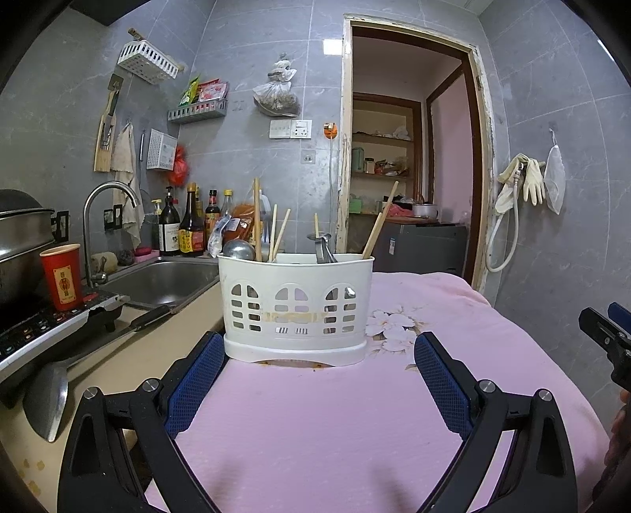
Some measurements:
In camera coordinates, pixel (123, 282) has a depth of 54.0 cm.
The z-distance from the camera to pixel (443, 195) is 170.5 cm.
Pixel (262, 288) and pixel (462, 312) differ in depth, and the closer of them is pixel (262, 288).
